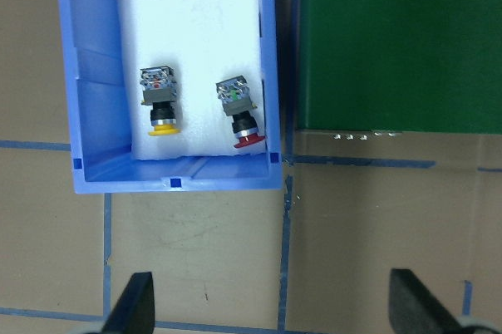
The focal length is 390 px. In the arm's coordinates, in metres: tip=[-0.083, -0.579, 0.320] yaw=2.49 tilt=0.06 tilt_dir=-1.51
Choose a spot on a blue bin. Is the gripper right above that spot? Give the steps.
Blue bin: at (104, 165)
Where the gripper would land: (262, 186)
Error right in the image ≈ -0.168 m
Error up in the image ≈ 0.019 m
Image right, in the arm's axes = (cos(yaw), sin(yaw)) = (cos(2.49), sin(2.49)) = (-0.795, 0.606)
Image up, in the arm's axes = (-sin(yaw), cos(yaw)) = (-0.606, -0.795)
Move = error right × image right + error up × image up = -0.168 × (-0.795, 0.606) + 0.019 × (-0.606, -0.795) = (0.122, -0.117) m
Target = tip + move = (-0.083, -0.579) + (0.122, -0.117) = (0.039, -0.696) m
Distance to move = √(0.122² + (-0.117)²) = 0.169 m
Lined up (within 0.02 m)? 0.169 ≥ 0.02, so no
